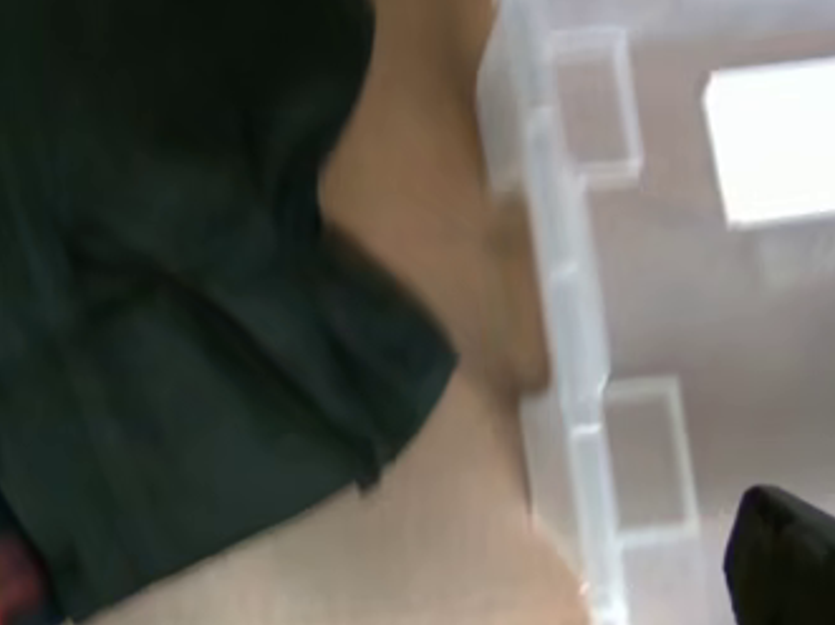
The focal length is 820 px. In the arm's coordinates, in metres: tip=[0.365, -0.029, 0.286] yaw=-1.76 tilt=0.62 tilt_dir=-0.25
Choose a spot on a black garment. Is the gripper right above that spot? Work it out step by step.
Black garment: at (140, 243)
Spot straight below the gripper: (291, 421)
Error right in the picture ≈ -0.064 m
Error up in the picture ≈ 0.072 m
Picture right, in the arm's axes = (cos(yaw), sin(yaw)) = (cos(-1.76), sin(-1.76)) = (-0.188, -0.982)
Picture up, in the arm's axes = (-sin(yaw), cos(yaw)) = (0.982, -0.188)
Move = error right × picture right + error up × picture up = -0.064 × (-0.188, -0.982) + 0.072 × (0.982, -0.188) = (0.083, 0.049) m
Goal = tip + move = (0.365, -0.029) + (0.083, 0.049) = (0.448, 0.020) m
Length of the move = √(0.083² + 0.049²) = 0.096 m
Lined up (within 0.02 m)? 0.096 ≥ 0.02, so no
